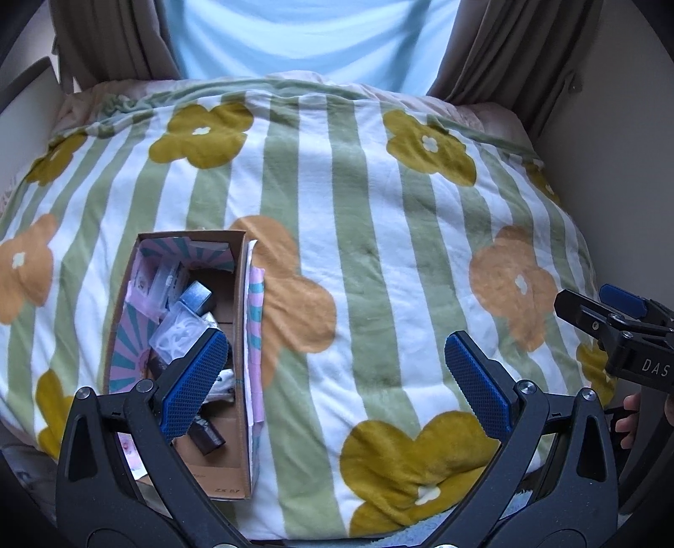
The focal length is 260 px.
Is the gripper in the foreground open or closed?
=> The gripper is open.
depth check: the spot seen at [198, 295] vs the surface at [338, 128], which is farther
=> surface at [338, 128]
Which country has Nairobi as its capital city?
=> Nairobi is the capital city of Kenya.
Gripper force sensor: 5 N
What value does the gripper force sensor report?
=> The gripper force sensor reports 5 N.
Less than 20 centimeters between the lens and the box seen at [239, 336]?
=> Nope.
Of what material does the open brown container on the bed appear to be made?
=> It appears to be made of cardboard.
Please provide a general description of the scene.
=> The photograph shows a bed covered with a striped, floral-patterned blanket, with a curtained window behind it. An open box holding assorted small items rests on the bed. Black gripper jaws with blue pads are visible in the foreground, and part of another similar device appears at the right edge.
